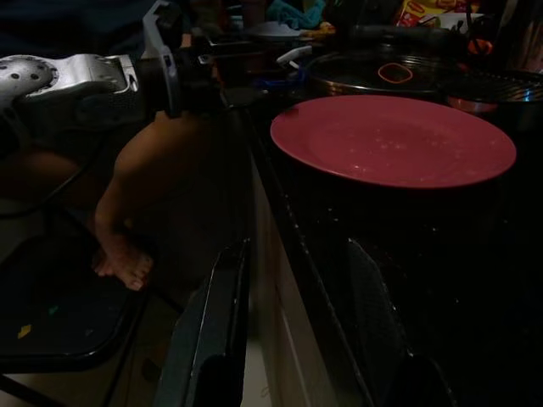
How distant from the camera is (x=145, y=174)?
620 millimetres

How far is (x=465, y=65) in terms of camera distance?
1.830ft

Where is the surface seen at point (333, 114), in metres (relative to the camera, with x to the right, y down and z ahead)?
(0.068, -0.091, 0.375)

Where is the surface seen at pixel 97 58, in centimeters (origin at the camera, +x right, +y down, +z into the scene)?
(-14.2, -11.4, 28.0)

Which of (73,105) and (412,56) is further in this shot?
(412,56)

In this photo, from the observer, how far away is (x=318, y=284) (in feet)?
0.599

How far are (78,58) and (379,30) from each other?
0.497 metres

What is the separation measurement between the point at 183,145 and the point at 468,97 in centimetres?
40.4

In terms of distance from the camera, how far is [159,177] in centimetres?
62.9

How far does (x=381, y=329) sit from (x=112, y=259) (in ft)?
2.601

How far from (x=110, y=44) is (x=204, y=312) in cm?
69.6

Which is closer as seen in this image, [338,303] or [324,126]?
[338,303]

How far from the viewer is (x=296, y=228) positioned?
0.222m

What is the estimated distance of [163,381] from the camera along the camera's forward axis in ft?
0.204

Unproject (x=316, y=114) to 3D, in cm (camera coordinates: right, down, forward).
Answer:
(4.8, -9.1, 37.3)

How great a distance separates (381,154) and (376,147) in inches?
0.56

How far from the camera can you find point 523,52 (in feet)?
1.309

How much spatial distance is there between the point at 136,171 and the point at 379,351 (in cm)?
60.8

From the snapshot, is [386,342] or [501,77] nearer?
[386,342]

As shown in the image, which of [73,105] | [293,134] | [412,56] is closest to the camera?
[73,105]

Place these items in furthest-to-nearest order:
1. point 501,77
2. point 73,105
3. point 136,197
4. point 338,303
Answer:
point 136,197 → point 501,77 → point 73,105 → point 338,303

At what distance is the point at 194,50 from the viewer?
1.015ft

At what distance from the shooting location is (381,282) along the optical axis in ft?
0.268
